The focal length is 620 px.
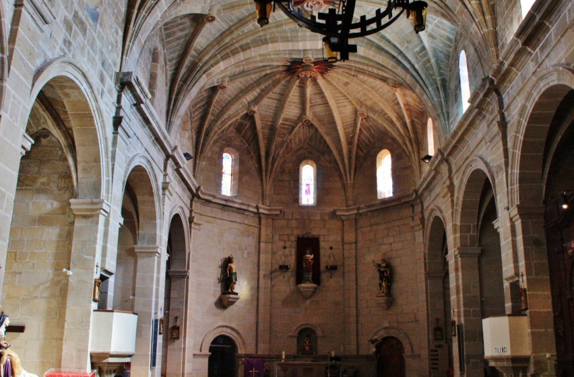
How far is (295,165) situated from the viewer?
974 inches

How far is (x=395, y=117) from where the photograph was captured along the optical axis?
2170 cm

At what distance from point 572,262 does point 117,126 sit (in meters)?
9.73

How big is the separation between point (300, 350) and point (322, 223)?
4.78 m

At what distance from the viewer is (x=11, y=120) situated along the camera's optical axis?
8.10m

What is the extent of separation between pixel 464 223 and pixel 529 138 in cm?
486

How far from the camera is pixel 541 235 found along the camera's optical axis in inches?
452

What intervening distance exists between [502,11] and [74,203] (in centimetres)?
935

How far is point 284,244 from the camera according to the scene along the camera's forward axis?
23.7 meters

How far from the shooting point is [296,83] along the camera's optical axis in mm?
21923

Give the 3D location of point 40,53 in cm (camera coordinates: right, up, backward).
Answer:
(-356, 195, -908)

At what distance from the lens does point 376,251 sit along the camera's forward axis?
2268 centimetres

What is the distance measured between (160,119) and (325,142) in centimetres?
967

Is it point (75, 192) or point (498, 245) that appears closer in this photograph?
point (75, 192)

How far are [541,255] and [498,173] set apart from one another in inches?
79.8

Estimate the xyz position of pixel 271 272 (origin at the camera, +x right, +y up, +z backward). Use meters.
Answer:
(-0.58, -3.12, -23.24)

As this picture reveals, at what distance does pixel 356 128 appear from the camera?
77.0 ft

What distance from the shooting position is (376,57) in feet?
60.3

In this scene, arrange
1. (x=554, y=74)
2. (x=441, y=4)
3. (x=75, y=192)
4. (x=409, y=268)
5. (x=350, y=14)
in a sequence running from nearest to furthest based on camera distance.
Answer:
1. (x=350, y=14)
2. (x=554, y=74)
3. (x=75, y=192)
4. (x=441, y=4)
5. (x=409, y=268)

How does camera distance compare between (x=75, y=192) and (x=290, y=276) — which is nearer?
(x=75, y=192)

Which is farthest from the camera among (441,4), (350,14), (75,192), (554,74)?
(441,4)

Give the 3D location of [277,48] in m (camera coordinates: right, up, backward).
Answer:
(-0.29, 4.19, -18.62)

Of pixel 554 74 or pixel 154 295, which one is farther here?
pixel 154 295
